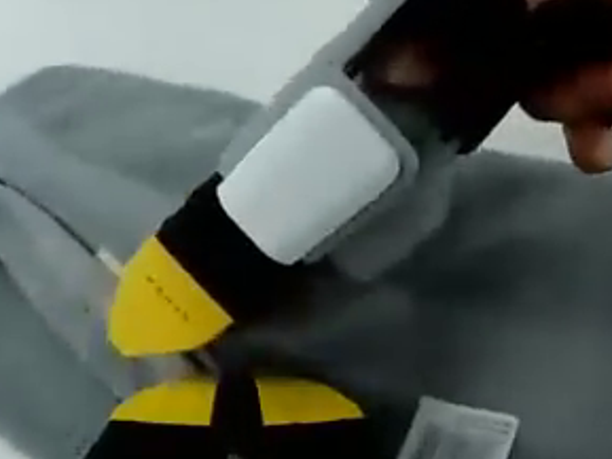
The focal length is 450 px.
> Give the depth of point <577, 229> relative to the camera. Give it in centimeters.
16.1 cm.
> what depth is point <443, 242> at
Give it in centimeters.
Approximately 15.7 cm.
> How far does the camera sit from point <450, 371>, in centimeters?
Maybe 12.9 cm.
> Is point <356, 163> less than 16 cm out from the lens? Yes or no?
Yes
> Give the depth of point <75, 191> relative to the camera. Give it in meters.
I'd say 0.166 m.
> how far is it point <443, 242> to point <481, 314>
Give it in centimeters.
Estimated: 3.0 cm.
